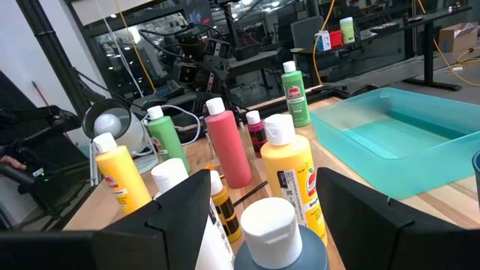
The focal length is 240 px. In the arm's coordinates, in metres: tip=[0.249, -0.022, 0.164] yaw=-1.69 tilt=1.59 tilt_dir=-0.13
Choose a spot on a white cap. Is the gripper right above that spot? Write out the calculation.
White cap: at (268, 223)
Going straight down, the gripper lands at: (285, 234)
Offset right in the image: about -0.008 m
Offset up in the image: about 0.006 m
Image right, in the arm's axes = (cos(yaw), sin(yaw)) = (cos(-1.69), sin(-1.69)) = (-0.119, -0.993)
Image up, in the arm's axes = (-sin(yaw), cos(yaw)) = (0.993, -0.119)
Move = offset right * image right + offset up * image up = -0.008 * (-0.119, -0.993) + 0.006 * (0.993, -0.119) = (0.007, 0.007) m
New position = tip + move = (0.249, -0.022) + (0.007, 0.007) = (0.256, -0.015) m
Distance to move = sqrt(0.007^2 + 0.007^2) = 0.010 m
Lined up (within 0.02 m)? 0.010 < 0.02, so yes
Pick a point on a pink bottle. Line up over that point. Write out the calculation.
Pink bottle: at (223, 133)
Going straight down, the gripper lands at: (285, 234)
Offset right in the image: about -0.067 m
Offset up in the image: about 0.284 m
Image right, in the arm's axes = (cos(yaw), sin(yaw)) = (cos(-1.69), sin(-1.69)) = (-0.119, -0.993)
Image up, in the arm's axes = (-sin(yaw), cos(yaw)) = (0.993, -0.119)
Move = offset right * image right + offset up * image up = -0.067 * (-0.119, -0.993) + 0.284 * (0.993, -0.119) = (0.290, 0.033) m
New position = tip + move = (0.249, -0.022) + (0.290, 0.033) = (0.539, 0.011) m
Distance to move = sqrt(0.290^2 + 0.033^2) = 0.292 m
Already lined up (within 0.02 m)? 0.292 >= 0.02, so no
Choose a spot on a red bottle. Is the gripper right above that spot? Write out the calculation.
Red bottle: at (256, 123)
Going straight down, the gripper lands at: (285, 234)
Offset right in the image: about -0.015 m
Offset up in the image: about 0.384 m
Image right, in the arm's axes = (cos(yaw), sin(yaw)) = (cos(-1.69), sin(-1.69)) = (-0.119, -0.993)
Image up, in the arm's axes = (-sin(yaw), cos(yaw)) = (0.993, -0.119)
Move = offset right * image right + offset up * image up = -0.015 * (-0.119, -0.993) + 0.384 * (0.993, -0.119) = (0.383, -0.031) m
New position = tip + move = (0.249, -0.022) + (0.383, -0.031) = (0.632, -0.053) m
Distance to move = sqrt(0.383^2 + (-0.031)^2) = 0.384 m
Lined up (within 0.02 m)? 0.384 >= 0.02, so no
